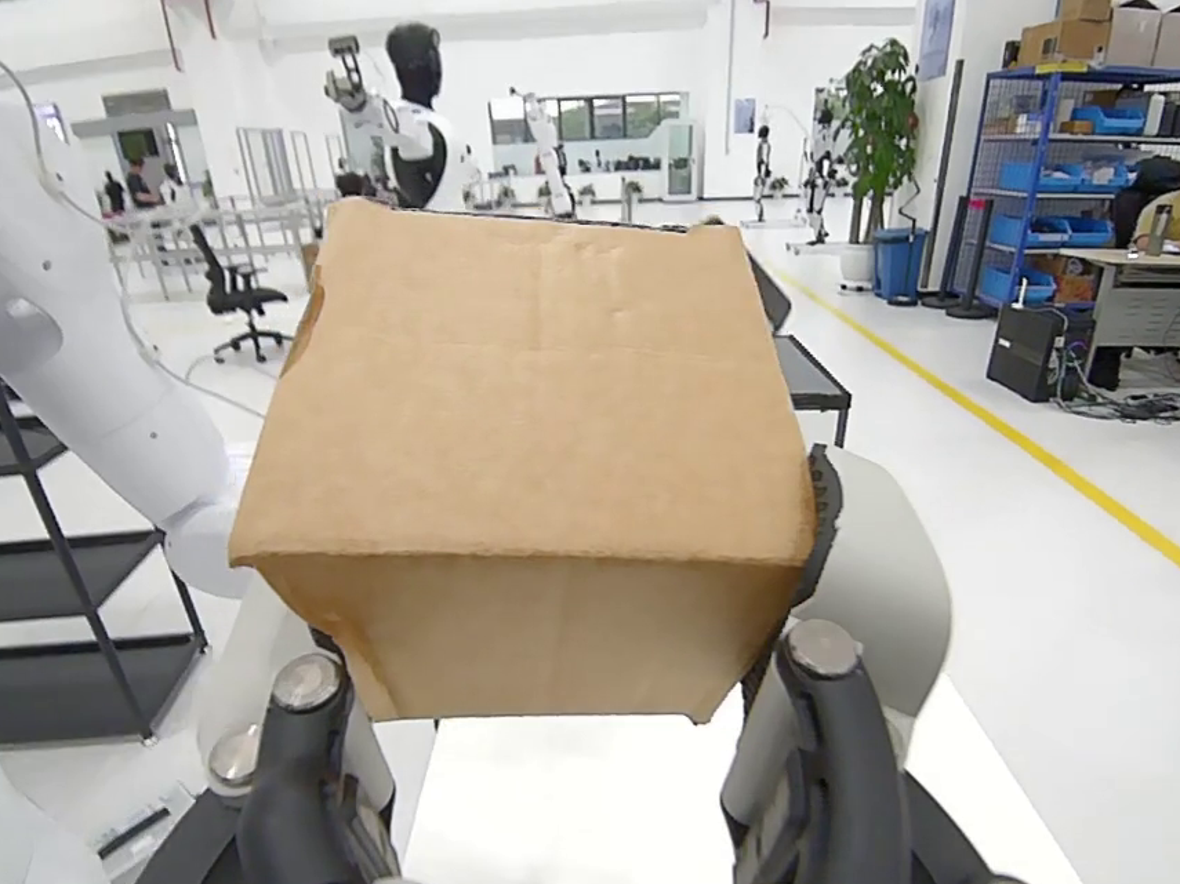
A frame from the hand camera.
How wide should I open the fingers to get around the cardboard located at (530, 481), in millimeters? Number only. 78
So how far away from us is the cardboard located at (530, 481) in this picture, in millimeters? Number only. 92
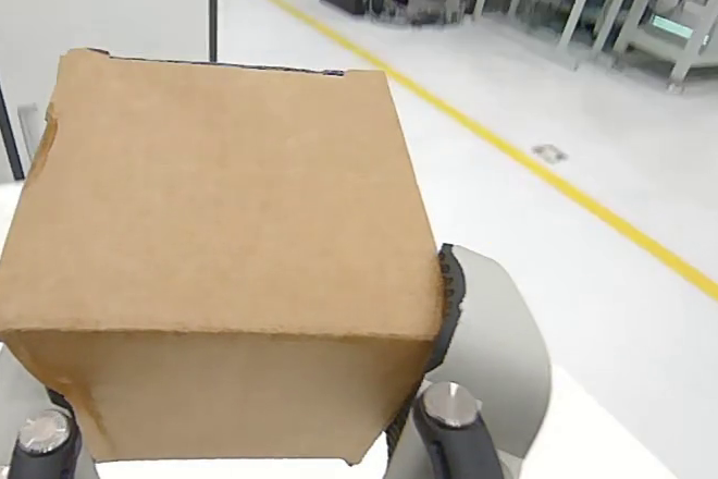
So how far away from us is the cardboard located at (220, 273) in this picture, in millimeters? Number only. 95
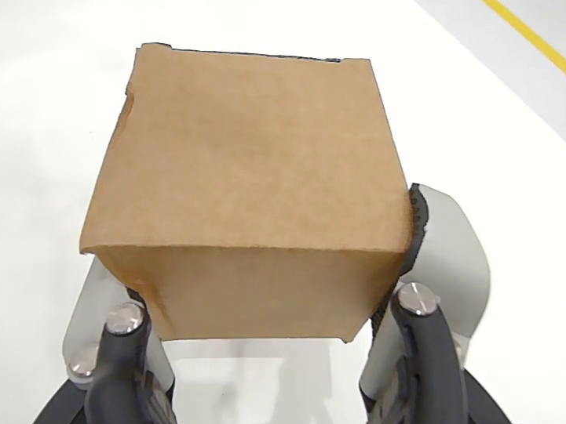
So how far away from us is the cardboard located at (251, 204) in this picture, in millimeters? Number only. 95
